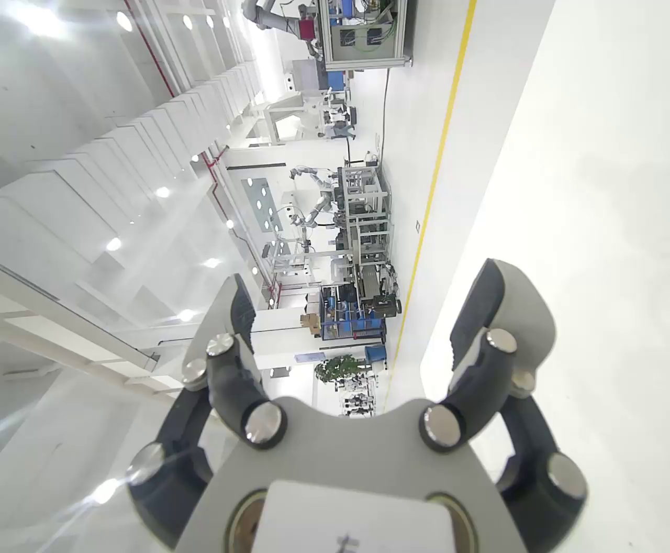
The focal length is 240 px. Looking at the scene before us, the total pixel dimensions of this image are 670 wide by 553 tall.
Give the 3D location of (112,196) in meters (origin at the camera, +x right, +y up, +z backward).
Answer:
(-2.607, 0.663, -2.500)

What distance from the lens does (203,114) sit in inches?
132.49

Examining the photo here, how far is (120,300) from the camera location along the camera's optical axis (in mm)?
3489

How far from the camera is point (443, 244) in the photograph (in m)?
2.164

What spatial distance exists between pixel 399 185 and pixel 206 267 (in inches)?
184.36

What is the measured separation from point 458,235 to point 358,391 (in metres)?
6.236

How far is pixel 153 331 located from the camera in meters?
4.490

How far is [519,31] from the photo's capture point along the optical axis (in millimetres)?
1126

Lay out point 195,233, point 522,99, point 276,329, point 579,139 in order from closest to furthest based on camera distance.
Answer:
point 579,139 → point 522,99 → point 195,233 → point 276,329

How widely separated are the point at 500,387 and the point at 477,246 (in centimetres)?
37.7

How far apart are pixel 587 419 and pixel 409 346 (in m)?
3.735

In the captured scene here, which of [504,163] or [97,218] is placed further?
[97,218]

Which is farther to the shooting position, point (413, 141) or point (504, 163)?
point (413, 141)

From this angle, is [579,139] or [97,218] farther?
[97,218]

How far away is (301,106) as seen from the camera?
4.478 meters

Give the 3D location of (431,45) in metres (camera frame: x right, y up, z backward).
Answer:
(0.679, 1.894, -2.077)

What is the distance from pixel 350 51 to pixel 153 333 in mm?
5667

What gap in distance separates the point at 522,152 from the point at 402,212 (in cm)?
328.6

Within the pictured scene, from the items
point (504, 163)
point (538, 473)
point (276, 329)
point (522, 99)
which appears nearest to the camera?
point (538, 473)

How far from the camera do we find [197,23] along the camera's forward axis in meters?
3.253

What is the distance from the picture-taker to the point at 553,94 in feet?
0.757

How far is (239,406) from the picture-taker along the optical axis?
0.064m

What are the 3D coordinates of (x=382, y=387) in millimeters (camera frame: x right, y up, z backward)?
(711, -3388, -6111)
